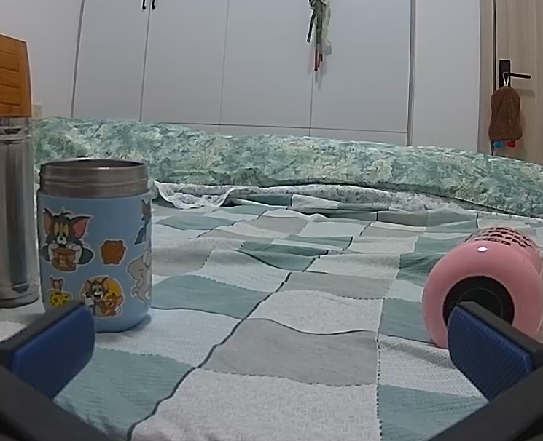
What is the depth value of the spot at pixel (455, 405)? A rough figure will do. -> 248 mm
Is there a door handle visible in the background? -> Yes, there is a dark handle on the door at the right.
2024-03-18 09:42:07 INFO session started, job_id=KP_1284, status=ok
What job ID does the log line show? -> KP_1284
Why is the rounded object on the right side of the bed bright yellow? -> It isn't yellow; the rounded object on the right is pink.
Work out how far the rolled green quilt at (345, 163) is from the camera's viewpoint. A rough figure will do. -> 1161 mm
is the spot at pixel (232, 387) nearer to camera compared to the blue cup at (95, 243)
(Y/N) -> Y
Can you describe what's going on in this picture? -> The camera looks across a bed covered with a checked cloth, with gripper fingers showing at the lower corners. A container with cartoon stickers and a metallic flask stand on the left, and a rounded object lies on the right. Behind the bed are pale cabinet doors and part of a wooden door.
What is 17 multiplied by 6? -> 102
